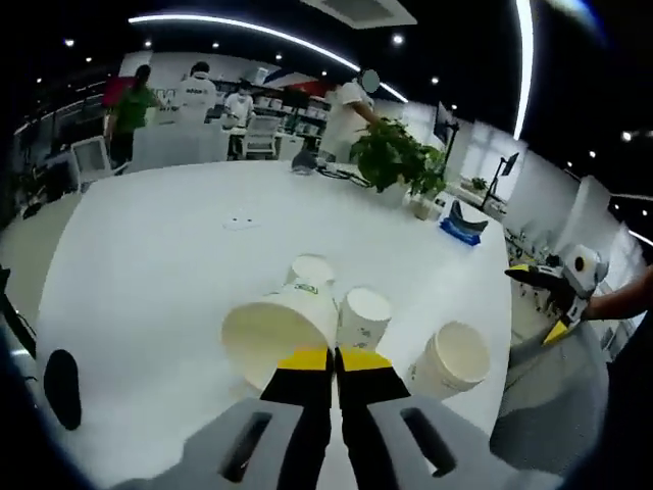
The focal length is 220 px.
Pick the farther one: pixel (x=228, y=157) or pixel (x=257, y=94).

pixel (x=257, y=94)

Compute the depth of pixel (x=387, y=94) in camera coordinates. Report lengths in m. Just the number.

5.10

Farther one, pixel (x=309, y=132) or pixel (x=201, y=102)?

pixel (x=309, y=132)

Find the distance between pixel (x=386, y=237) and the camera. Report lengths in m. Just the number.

0.56

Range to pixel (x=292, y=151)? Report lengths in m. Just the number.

2.97

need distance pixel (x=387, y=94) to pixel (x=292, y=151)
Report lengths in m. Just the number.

4.33

